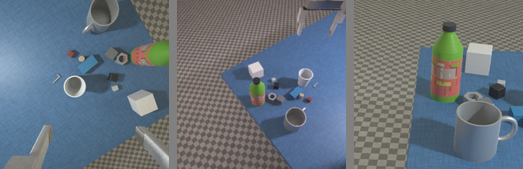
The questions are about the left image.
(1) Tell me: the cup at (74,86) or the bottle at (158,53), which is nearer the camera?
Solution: The bottle.
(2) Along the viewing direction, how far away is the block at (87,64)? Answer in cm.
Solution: 40.7 cm.
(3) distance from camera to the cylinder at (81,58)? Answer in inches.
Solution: 15.6 in.
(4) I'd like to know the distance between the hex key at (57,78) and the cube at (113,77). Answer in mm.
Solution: 206 mm.
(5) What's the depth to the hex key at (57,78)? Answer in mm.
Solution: 425 mm.
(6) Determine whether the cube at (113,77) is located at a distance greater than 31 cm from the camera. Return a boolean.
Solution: True
